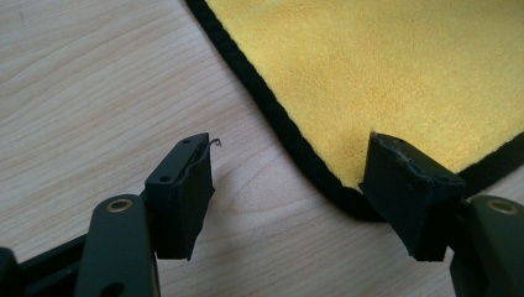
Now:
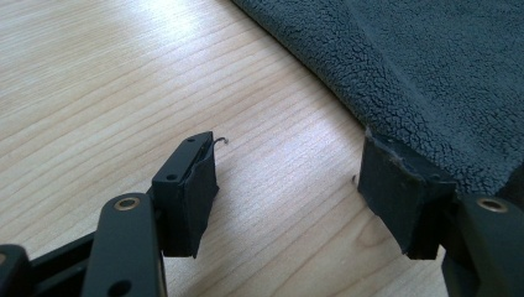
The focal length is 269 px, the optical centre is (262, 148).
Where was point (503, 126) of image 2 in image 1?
out of view
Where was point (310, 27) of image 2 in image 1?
out of view
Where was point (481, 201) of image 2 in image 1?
on the gripper
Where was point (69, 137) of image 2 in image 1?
[179, 32]
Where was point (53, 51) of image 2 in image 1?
out of view
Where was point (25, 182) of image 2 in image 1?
[148, 59]
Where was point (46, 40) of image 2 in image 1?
out of view
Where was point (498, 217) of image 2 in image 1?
on the gripper
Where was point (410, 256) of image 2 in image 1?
on the gripper
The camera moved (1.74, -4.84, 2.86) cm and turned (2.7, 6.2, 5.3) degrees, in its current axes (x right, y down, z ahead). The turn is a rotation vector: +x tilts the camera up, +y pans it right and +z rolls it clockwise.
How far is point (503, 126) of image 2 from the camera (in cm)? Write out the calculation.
In image 1: out of view, so can't triangulate
Depth by eye ~ 10.0 cm
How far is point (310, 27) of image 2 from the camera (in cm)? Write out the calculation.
In image 1: out of view, so can't triangulate
Depth by eye ~ 12.2 cm
